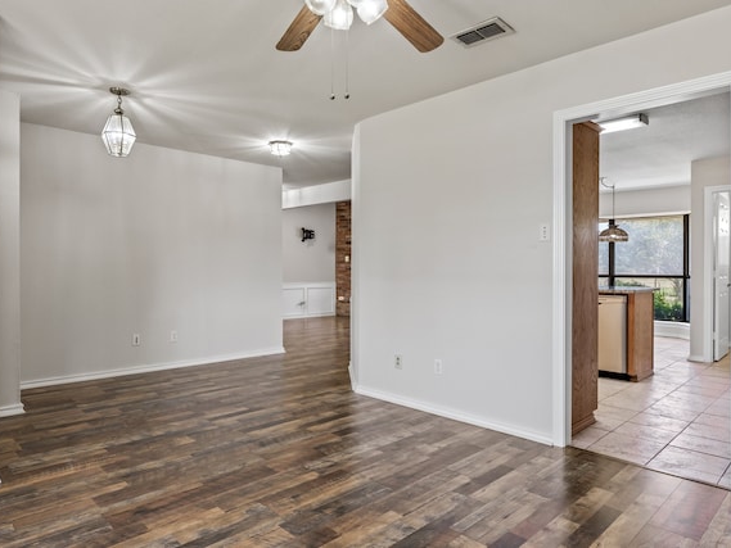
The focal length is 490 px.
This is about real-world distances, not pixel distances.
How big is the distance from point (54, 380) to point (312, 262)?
23.1 feet

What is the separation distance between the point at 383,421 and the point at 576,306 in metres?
1.64

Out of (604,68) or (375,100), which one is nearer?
(604,68)

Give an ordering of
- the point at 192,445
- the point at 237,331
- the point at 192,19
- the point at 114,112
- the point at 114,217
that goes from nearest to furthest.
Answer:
the point at 192,19, the point at 192,445, the point at 114,112, the point at 114,217, the point at 237,331

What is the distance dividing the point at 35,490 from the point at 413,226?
3070mm

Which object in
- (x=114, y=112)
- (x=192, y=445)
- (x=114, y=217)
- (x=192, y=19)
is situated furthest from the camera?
(x=114, y=217)

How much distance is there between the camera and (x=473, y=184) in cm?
371

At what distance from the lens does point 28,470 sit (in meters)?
2.76

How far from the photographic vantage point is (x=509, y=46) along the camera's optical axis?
9.98 ft

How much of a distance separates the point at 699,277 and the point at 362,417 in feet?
16.8

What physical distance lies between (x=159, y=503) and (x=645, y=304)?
5.20 meters

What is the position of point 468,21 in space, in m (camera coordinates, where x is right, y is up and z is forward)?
(0.56, 1.39, 2.73)

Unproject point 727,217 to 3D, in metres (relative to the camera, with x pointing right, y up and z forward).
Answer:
(4.91, 0.77, 6.83)

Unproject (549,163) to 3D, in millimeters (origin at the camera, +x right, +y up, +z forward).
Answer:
(1205, 726, 3275)

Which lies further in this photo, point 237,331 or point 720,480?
point 237,331

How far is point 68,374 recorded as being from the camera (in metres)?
4.80

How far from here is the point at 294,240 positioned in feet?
36.2

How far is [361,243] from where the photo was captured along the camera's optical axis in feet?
15.1

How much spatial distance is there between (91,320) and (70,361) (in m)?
0.44

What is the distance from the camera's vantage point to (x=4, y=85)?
3.63 meters

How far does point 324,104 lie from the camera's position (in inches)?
161

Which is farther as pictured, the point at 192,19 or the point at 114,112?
the point at 114,112

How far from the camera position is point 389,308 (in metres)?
4.34
